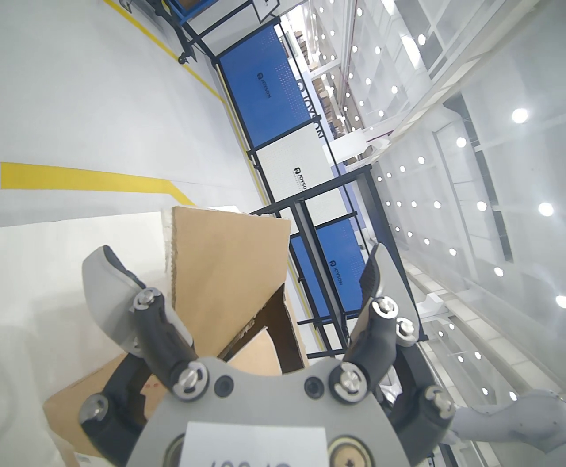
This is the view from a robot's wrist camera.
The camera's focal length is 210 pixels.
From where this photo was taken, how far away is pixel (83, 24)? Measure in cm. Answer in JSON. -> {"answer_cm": 108.3}
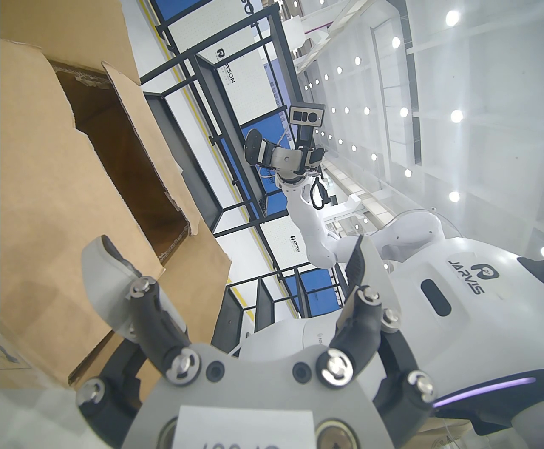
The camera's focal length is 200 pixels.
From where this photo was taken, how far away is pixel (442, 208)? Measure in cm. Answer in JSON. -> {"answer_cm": 412.8}
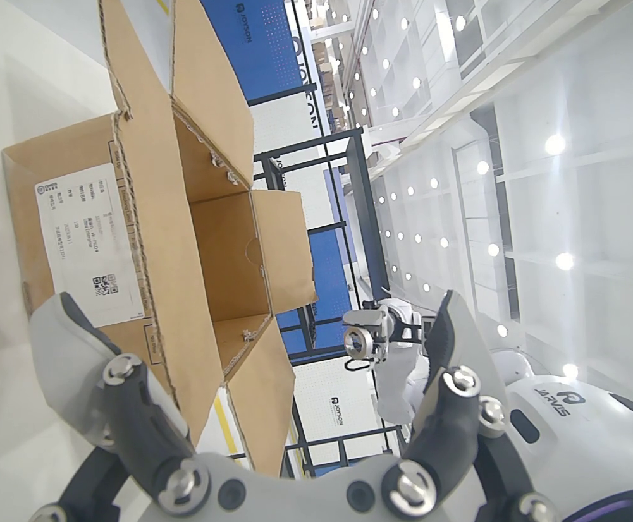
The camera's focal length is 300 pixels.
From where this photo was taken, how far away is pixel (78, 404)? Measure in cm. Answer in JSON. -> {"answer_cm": 7.1}
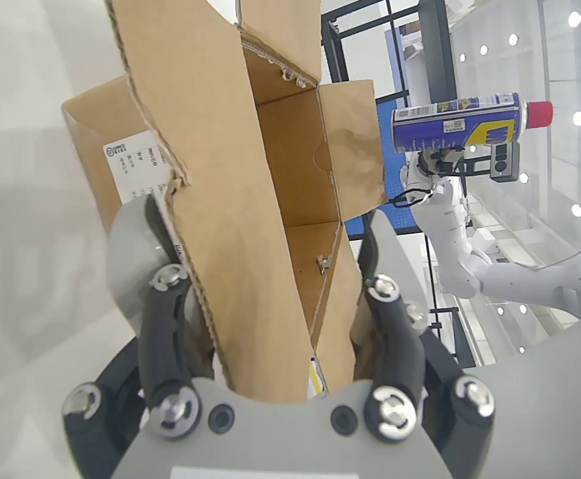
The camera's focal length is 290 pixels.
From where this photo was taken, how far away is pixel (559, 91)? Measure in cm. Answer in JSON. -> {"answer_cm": 403.1}
